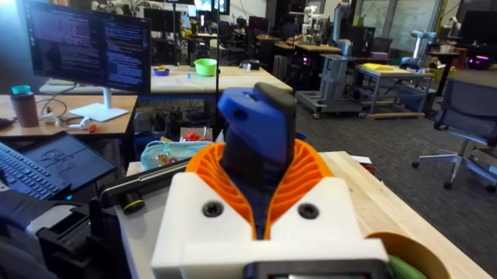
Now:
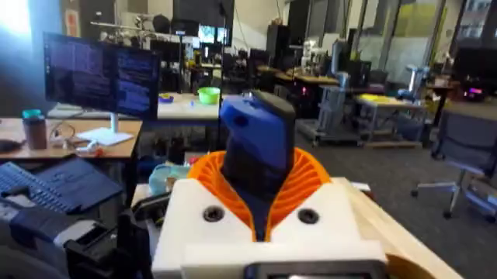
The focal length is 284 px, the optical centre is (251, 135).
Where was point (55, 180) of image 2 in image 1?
[44, 159]
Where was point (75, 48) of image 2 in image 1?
[59, 17]
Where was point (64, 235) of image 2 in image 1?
[38, 223]
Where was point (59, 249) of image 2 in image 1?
[32, 238]
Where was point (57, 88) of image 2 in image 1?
[45, 62]
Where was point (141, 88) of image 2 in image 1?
[132, 60]
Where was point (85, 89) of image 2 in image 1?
[73, 62]
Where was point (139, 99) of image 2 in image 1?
[131, 72]
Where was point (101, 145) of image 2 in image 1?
[94, 121]
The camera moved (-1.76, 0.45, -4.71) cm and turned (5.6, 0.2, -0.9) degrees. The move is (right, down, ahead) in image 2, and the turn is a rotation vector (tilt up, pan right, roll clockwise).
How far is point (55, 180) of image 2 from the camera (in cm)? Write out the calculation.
Same point in image 1: (44, 159)
Lens distortion: small
Without the rotation = (44, 159) rotated by (-5.6, -0.2, 0.9) degrees = (39, 184)
Disparity in x = 39 - 55 = -16 px
Pixels from centre = 39 - 251 = -212 px
Depth = (focal length * move right - pixels from centre * move ahead) / disparity = (284 * (-1.76) - (-212) * (-4.71)) / (-16) = (-499.84 - 998.52) / (-16) = -1498.36 / (-16) = 93.6 cm
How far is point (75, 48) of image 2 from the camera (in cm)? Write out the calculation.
Same point in image 1: (59, 17)
Lens distortion: small
Without the rotation = (59, 17) rotated by (-5.6, -0.2, 0.9) degrees = (66, 45)
Disparity in x = 66 - 75 = -9 px, too small to triangulate
Depth by eye ~ 142.4 cm
